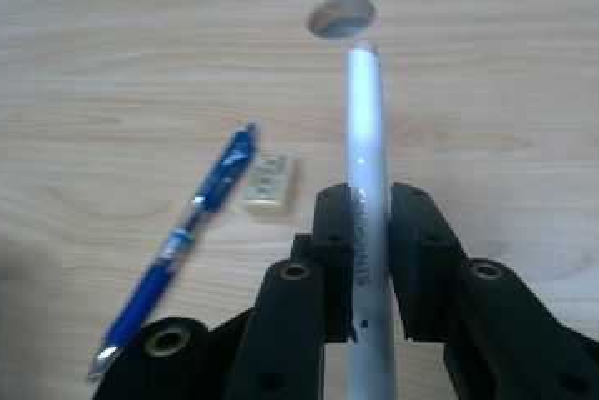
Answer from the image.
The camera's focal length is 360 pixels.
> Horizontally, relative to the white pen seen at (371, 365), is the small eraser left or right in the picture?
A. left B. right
A.
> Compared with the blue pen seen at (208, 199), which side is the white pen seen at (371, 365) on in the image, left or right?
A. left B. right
B.
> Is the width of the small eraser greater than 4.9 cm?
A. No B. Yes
A.
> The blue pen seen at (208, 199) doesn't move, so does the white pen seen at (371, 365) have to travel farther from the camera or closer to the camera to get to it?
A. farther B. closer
A.
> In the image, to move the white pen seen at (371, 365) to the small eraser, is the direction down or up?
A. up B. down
A.
